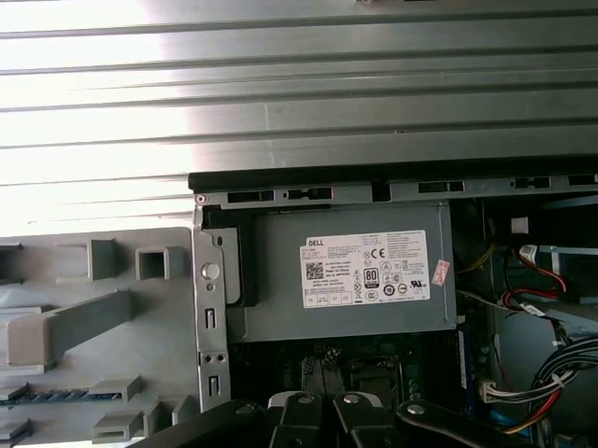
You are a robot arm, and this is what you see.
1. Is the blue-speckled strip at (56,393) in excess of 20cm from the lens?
Yes.
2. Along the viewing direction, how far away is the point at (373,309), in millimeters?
About 224mm.
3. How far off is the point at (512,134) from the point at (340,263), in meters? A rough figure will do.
About 0.29m.
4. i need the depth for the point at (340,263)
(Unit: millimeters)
About 224mm.
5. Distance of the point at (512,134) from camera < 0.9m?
Yes.
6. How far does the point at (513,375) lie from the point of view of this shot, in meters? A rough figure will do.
About 0.37m.
